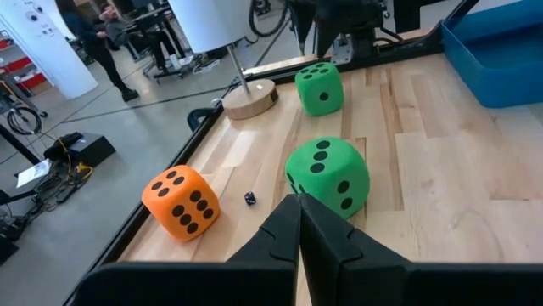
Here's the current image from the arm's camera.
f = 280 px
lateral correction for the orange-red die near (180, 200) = left
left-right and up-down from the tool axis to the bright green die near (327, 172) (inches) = right 1.9; down 2.6
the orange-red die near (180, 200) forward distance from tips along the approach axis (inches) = 8.8
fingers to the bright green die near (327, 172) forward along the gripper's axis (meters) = 0.181
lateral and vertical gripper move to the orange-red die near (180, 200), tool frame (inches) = left 5.3; down 4.9
